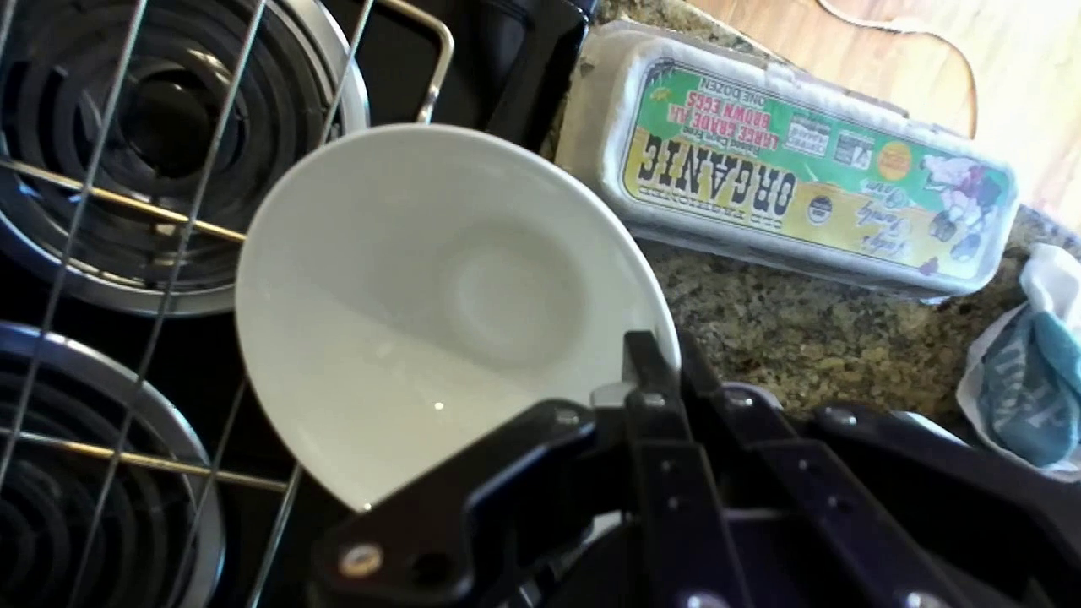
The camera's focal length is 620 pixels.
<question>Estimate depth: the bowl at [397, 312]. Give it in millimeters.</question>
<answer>About 199mm.</answer>
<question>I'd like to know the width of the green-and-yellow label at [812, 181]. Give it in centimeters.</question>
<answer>It's about 6.7cm across.</answer>
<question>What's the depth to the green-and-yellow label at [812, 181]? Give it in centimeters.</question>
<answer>33.4cm from the camera.</answer>
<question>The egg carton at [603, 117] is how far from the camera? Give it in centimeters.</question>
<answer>The egg carton at [603, 117] sits about 30.4cm away.</answer>
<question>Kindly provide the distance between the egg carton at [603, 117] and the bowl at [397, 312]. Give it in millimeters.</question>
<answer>About 160mm.</answer>
